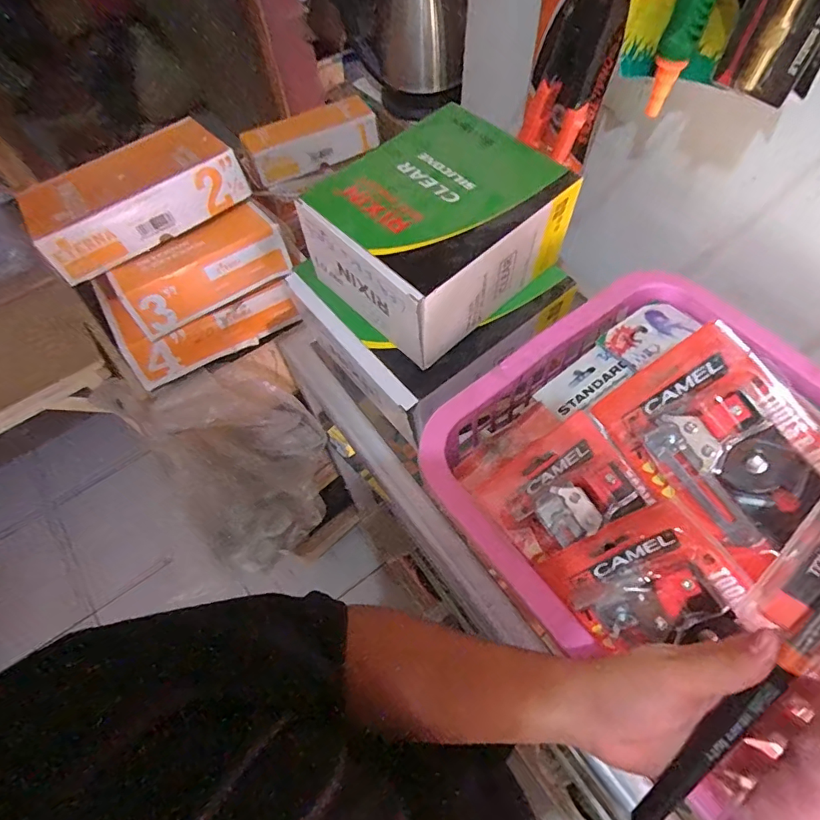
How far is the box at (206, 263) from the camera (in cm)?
58.5
